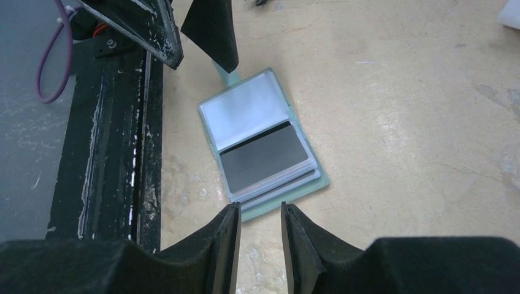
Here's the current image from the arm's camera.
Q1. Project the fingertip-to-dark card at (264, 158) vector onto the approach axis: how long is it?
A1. Something like 0.116 meters.

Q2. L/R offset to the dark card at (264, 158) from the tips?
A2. 0.004 meters to the right.

